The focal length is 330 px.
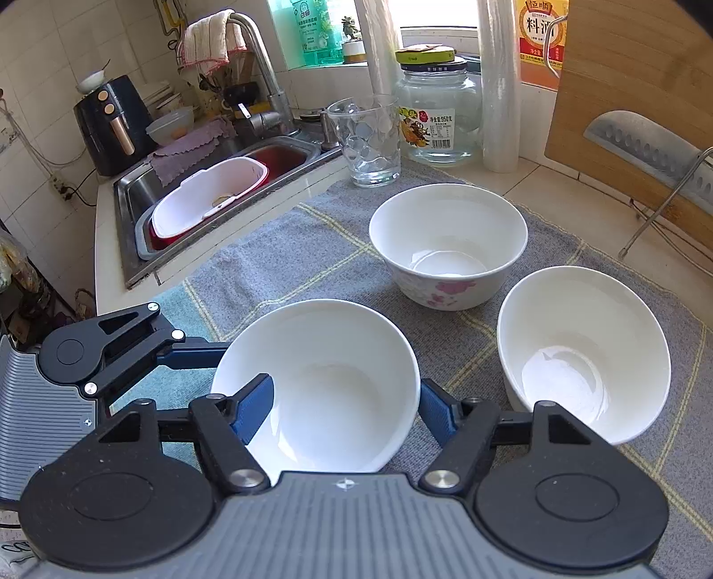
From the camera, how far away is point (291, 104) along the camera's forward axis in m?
0.72

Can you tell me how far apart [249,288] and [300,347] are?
0.419 feet

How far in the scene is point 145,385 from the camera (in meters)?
0.24

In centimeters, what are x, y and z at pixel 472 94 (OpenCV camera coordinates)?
(15.1, -24.8, 31.2)

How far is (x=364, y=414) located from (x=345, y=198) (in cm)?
26.3

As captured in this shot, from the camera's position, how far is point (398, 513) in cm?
4.5

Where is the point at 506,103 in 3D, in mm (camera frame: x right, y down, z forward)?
(180, -224, 288)

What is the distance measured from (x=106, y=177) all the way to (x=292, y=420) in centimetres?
115.4

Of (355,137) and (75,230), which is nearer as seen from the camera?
(355,137)

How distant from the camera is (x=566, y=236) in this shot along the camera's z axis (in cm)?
25.0

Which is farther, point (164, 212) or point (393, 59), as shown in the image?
point (164, 212)

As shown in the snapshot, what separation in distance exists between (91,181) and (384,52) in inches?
61.79

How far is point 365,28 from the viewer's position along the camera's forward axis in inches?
13.00

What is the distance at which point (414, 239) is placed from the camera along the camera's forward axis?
257 millimetres

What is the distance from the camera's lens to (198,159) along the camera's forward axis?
0.83 metres

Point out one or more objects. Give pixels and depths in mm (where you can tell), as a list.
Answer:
- glass (370,143)
- jar (439,116): 324 mm
- sink (214,196): 557 mm

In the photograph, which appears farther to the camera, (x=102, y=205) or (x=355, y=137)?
(x=102, y=205)

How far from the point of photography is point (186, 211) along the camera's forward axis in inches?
20.93
